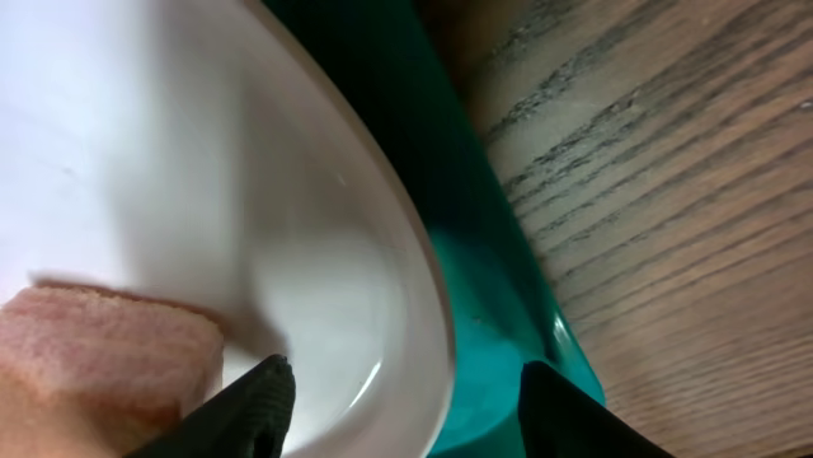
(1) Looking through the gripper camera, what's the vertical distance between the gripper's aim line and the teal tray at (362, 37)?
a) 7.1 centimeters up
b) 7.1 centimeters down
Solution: a)
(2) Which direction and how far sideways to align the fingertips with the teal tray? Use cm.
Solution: 0.6 centimeters left
